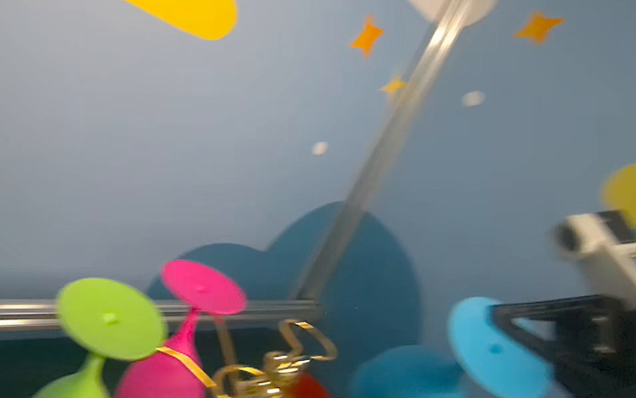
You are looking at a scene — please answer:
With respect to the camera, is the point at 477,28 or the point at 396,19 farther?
the point at 477,28

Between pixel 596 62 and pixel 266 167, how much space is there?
509 mm

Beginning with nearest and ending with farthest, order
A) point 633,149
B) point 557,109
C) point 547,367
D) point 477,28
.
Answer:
1. point 547,367
2. point 633,149
3. point 557,109
4. point 477,28

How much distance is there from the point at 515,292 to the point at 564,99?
0.292m

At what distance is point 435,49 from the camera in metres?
0.942

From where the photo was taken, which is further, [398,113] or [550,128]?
[398,113]

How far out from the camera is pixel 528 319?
0.407 metres

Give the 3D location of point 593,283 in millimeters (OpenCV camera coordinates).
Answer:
(214, 65, 459)

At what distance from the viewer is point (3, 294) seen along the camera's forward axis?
52.2cm

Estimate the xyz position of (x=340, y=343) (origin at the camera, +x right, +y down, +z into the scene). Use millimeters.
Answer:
(33, 287, 1007)

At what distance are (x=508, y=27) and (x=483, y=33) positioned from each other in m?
0.037

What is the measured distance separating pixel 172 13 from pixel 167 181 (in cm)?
23.0

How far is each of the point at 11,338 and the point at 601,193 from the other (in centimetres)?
88.4

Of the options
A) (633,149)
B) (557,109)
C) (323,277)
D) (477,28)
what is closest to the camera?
(633,149)

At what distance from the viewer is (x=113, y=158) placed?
1.832 ft

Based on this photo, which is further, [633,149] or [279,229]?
[279,229]

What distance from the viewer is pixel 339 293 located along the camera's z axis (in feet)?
3.343

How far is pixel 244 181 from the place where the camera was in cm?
76.8

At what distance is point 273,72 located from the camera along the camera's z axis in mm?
700

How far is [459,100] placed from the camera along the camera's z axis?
3.053 ft

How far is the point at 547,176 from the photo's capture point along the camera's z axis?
0.848 meters

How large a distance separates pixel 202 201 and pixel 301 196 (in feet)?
0.777

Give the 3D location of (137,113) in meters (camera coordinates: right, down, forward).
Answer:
(-0.240, -0.104, 0.558)
